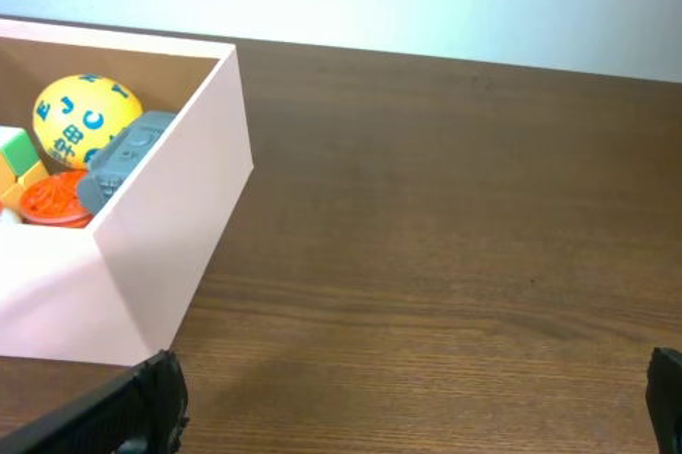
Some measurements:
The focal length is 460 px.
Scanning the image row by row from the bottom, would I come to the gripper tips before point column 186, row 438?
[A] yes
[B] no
[B] no
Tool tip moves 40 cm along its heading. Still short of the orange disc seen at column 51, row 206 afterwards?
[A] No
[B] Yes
[A] No
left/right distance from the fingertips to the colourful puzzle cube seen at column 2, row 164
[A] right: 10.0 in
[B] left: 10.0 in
[B] left: 10.0 in
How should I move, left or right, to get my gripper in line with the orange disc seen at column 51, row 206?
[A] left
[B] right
[A] left
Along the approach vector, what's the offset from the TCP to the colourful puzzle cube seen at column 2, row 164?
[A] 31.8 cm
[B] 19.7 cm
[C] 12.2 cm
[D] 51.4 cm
[B] 19.7 cm
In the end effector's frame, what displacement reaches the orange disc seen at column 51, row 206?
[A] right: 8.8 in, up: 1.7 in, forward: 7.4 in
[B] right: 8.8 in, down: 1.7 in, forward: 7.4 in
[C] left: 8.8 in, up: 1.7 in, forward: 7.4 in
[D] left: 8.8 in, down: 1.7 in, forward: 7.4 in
[D] left: 8.8 in, down: 1.7 in, forward: 7.4 in
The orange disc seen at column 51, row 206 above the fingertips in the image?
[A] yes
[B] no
[A] yes
